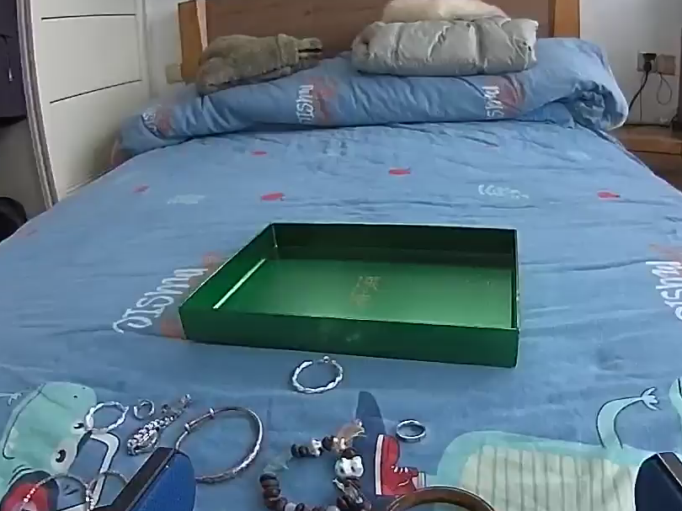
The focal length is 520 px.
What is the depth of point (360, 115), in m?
1.415
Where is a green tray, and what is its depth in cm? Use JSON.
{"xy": [349, 329], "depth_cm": 41.4}
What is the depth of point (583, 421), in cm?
34.3
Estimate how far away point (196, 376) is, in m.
0.405
